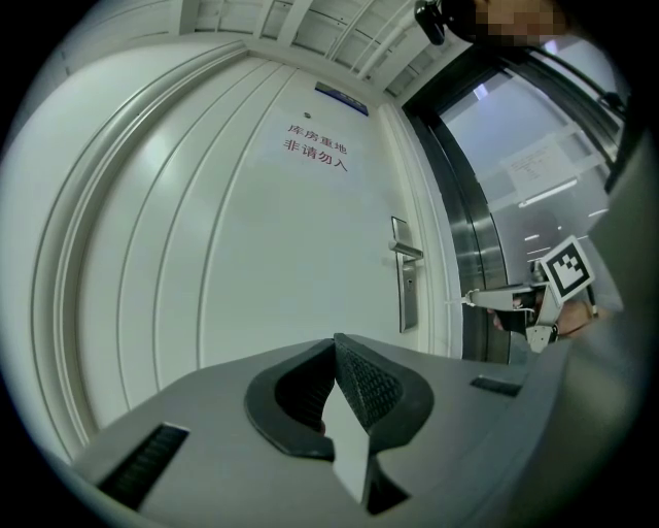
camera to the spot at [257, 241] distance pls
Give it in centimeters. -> Approx. 25.9 centimetres.
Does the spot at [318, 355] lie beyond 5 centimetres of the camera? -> Yes.
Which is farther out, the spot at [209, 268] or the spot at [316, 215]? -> The spot at [316, 215].
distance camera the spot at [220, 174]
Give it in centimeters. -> Approx. 24.5 centimetres.
